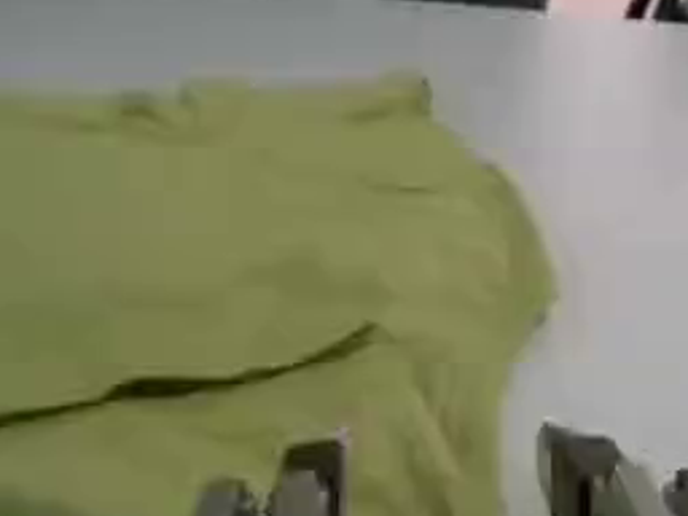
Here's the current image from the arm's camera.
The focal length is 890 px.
Give the depth of the spot at (x=415, y=73) relative to the camera. (Unit: centimetres) -> 56.1 cm.
depth from camera for the spot at (x=544, y=270)
(Unit: centimetres) -> 37.0 cm.
Now find how far the spot at (x=111, y=167) is from the spot at (x=415, y=73). (Unit: centimetres) -> 20.2 cm.
